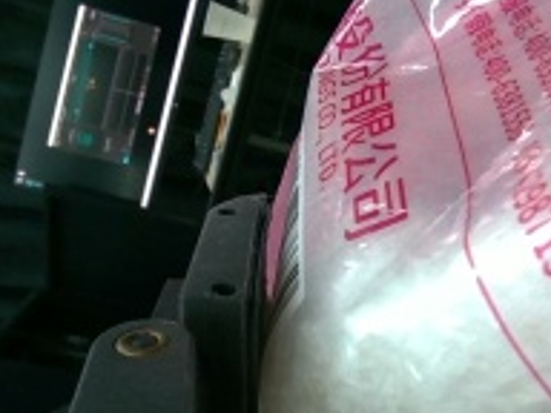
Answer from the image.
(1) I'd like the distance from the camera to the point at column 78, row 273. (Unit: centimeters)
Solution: Approx. 167.3 centimeters.
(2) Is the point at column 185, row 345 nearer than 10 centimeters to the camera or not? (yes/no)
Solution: Yes.
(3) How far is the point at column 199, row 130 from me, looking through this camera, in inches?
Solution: Approx. 63.5 inches.
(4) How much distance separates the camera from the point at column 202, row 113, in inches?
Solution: Approx. 63.5 inches.
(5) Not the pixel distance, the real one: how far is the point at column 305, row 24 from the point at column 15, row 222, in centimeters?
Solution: Approx. 102.0 centimeters.
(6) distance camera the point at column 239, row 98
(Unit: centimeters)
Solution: Approx. 119.6 centimeters.
